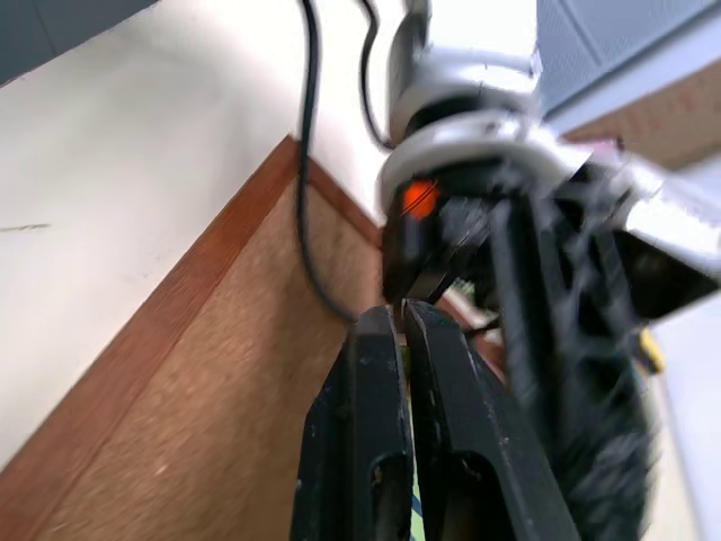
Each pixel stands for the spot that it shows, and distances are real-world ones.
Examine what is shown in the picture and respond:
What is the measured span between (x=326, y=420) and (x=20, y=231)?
0.446 feet

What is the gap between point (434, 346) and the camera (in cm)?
7.3

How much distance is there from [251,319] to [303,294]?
3.5cm

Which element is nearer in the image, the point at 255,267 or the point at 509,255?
the point at 509,255

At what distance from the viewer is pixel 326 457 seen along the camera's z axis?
0.200 feet

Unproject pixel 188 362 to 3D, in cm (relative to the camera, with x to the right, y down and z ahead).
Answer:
(-5.6, 3.2, 15.1)

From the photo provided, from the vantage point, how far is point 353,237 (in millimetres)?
250

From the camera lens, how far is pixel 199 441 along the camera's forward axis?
14.4 cm

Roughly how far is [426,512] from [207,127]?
0.209m

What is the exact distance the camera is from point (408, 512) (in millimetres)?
62

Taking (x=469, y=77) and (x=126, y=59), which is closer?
(x=469, y=77)

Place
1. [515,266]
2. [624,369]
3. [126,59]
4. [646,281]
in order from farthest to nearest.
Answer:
[126,59] > [646,281] > [515,266] > [624,369]

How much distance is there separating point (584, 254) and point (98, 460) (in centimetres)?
13.8

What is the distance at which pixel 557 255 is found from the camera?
105 millimetres

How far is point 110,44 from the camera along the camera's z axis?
0.677 feet

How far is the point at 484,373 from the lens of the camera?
0.231 ft

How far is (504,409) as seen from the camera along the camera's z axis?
0.065 meters

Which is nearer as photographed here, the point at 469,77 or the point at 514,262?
the point at 514,262

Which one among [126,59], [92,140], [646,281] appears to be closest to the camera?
[646,281]

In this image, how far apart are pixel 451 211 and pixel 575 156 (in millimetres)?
46

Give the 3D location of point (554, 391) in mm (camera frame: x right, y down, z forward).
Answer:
(39, 23, 85)

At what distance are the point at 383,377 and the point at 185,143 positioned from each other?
0.182 metres

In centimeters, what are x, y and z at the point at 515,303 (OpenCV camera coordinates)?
(3.6, 0.8, 9.9)
